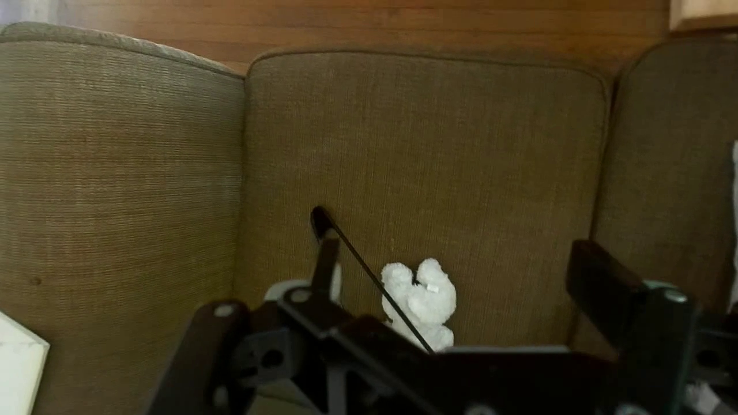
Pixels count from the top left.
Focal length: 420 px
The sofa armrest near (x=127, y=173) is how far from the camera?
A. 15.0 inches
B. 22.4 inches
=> B. 22.4 inches
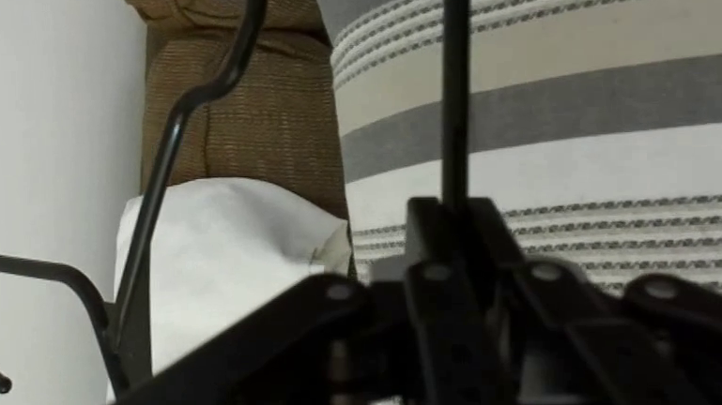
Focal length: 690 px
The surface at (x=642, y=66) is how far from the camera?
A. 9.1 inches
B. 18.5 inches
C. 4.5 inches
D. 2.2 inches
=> A. 9.1 inches
